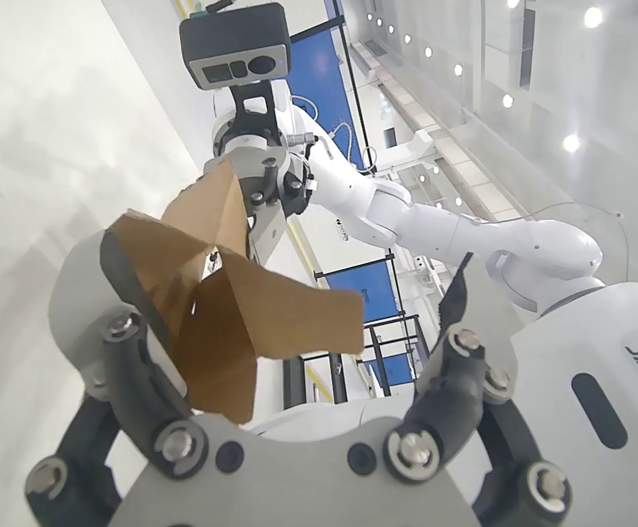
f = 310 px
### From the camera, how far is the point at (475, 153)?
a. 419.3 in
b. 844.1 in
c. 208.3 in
c

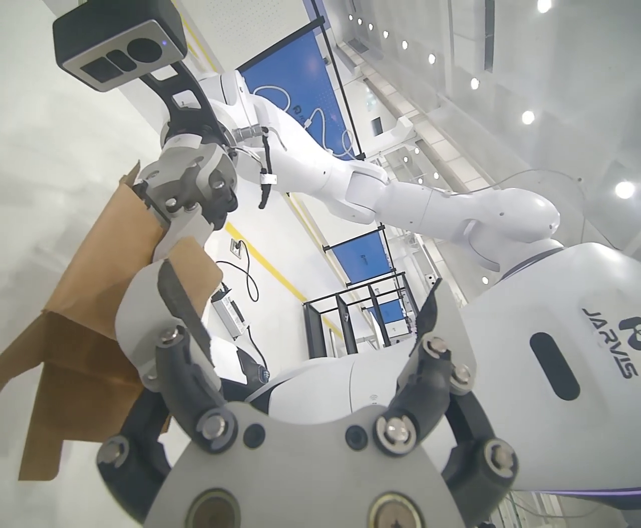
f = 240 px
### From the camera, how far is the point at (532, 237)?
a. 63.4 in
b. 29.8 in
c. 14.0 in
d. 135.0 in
c

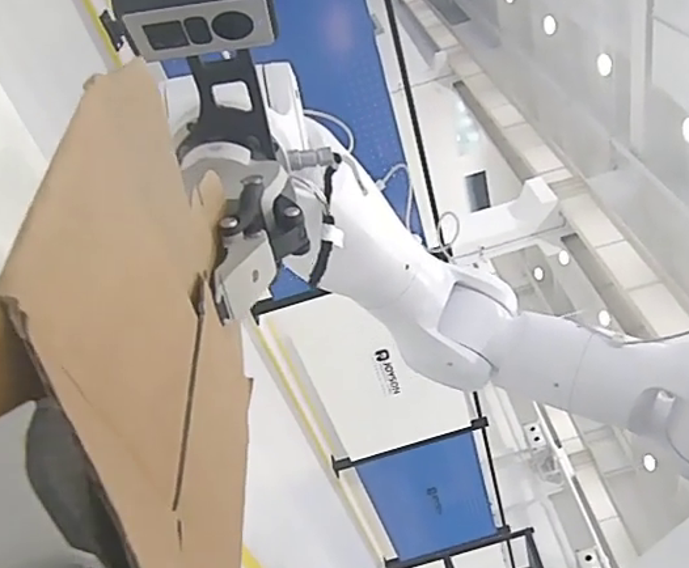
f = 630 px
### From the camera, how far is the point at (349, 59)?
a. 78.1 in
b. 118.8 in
b

